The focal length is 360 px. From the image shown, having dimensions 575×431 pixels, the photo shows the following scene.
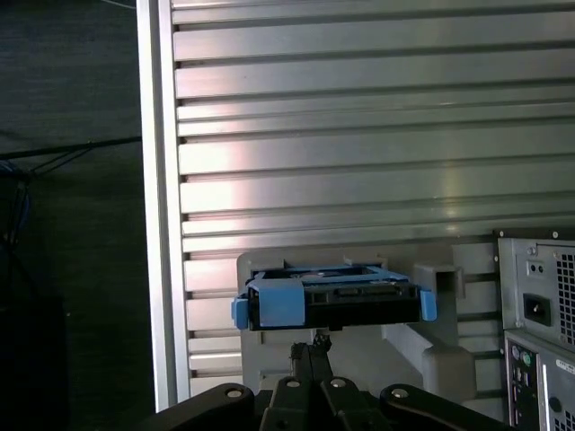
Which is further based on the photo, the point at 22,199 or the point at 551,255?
the point at 22,199

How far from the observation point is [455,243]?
363 millimetres

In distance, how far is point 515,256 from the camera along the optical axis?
0.35 m

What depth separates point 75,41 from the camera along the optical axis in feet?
3.98

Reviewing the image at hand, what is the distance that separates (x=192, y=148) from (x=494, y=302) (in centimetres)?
34.7

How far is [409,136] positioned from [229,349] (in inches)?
11.21

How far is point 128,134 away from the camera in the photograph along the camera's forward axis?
3.919 ft

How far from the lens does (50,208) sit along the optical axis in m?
1.19

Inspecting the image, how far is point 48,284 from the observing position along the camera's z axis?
1.18 m

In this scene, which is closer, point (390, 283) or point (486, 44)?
point (390, 283)

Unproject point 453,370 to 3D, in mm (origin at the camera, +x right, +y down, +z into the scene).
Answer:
(102, 92, 216)

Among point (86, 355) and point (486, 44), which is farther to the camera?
point (86, 355)

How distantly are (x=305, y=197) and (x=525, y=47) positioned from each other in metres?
0.28

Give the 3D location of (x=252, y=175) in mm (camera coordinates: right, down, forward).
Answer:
(-34, -46, 366)

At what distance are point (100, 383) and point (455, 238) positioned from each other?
1242 mm

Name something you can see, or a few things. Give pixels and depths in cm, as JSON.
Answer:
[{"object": "disk", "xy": [331, 303], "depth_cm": 20.8}]

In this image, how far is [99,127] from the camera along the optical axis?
1.20 meters

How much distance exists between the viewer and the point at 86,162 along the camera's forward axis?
3.902ft
